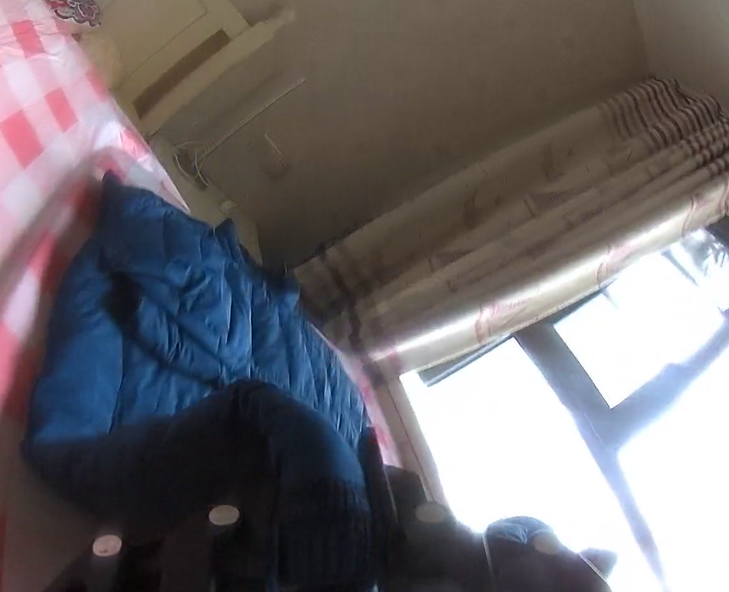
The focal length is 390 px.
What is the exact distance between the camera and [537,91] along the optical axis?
1322 millimetres

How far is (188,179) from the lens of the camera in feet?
3.301

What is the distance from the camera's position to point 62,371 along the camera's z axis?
168 millimetres

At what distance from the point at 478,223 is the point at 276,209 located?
69.9cm

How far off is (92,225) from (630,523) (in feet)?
4.134

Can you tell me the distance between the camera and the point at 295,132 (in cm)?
118.2

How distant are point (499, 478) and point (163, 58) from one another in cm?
156.2

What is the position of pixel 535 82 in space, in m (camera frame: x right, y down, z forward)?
(0.701, -0.881, 1.295)

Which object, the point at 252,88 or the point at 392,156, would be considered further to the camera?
the point at 392,156

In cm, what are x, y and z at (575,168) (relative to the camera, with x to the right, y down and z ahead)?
(74.2, -46.5, 117.0)

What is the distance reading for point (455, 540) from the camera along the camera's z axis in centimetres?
7.2

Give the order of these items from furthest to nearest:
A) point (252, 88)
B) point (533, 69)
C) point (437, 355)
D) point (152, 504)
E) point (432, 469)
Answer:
point (533, 69) → point (252, 88) → point (437, 355) → point (432, 469) → point (152, 504)

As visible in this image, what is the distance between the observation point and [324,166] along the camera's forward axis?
1.301 m

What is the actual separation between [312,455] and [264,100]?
1.212 metres

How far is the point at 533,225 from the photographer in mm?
1031

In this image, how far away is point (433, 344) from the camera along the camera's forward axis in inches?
34.94

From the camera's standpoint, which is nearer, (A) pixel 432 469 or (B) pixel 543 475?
(A) pixel 432 469
